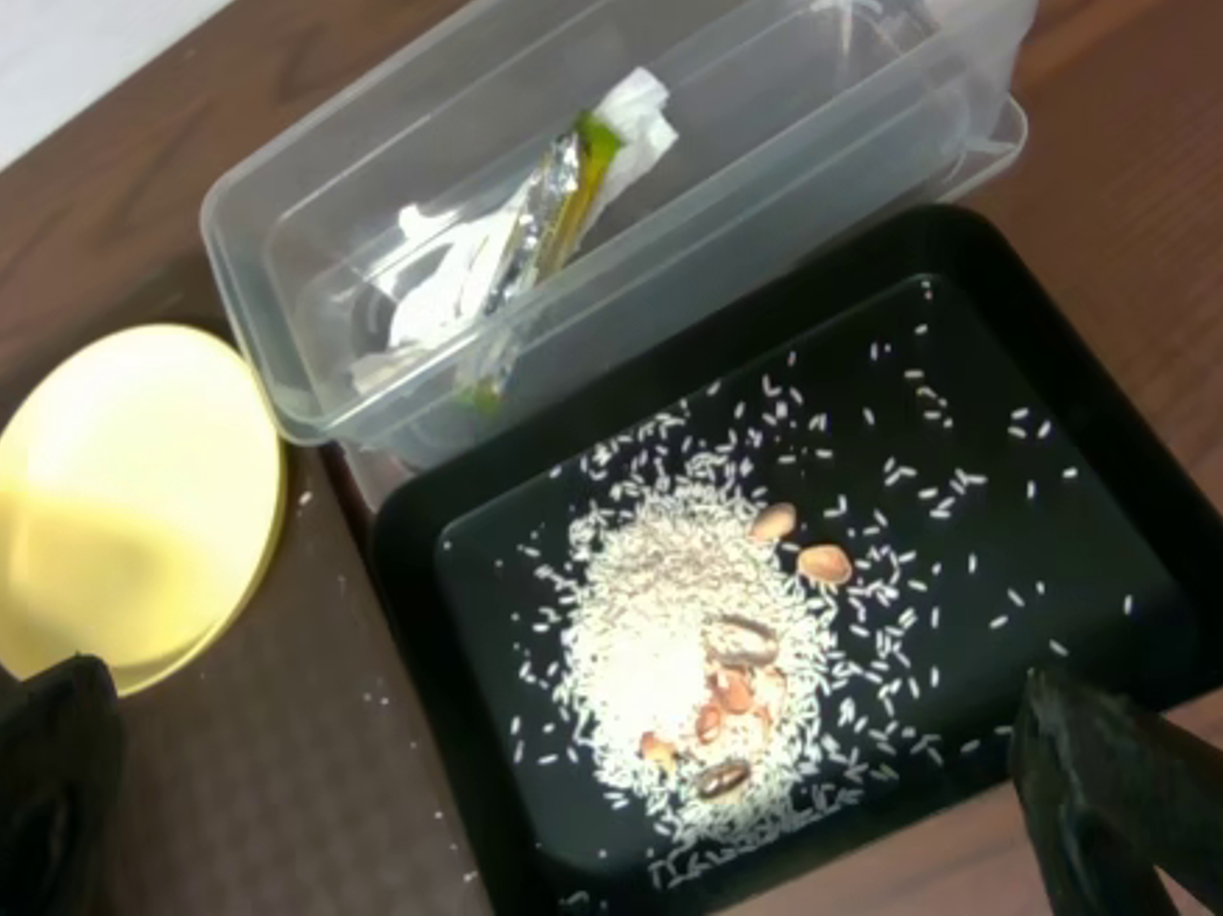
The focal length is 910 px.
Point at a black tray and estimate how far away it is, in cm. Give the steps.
Position in the image: (1118, 537)
Opposite edges: (437, 729), (1138, 416)
Apparent size = √((1138 - 437)² + (729 - 416)²) = 768 px
Physical size ≈ 28.0 cm
Depth = focal length × physical size / apparent size = 910 × 28.0 / 768 = 33.2 cm
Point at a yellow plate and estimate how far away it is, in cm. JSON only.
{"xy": [132, 481], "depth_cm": 45.9}
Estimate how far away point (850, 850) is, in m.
0.310
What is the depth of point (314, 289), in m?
0.418
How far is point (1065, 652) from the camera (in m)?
0.309
